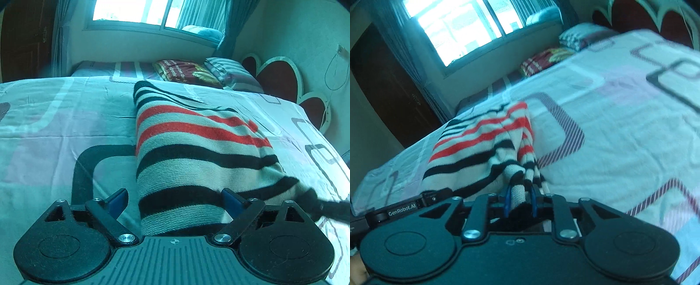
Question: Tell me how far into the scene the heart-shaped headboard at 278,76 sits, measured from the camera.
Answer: 1354 mm.

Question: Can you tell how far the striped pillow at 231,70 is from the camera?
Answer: 1372 mm.

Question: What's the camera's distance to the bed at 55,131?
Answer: 212 mm.

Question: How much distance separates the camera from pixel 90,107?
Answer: 281 mm.

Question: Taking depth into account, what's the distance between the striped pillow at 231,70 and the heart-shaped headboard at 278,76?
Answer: 554 mm.

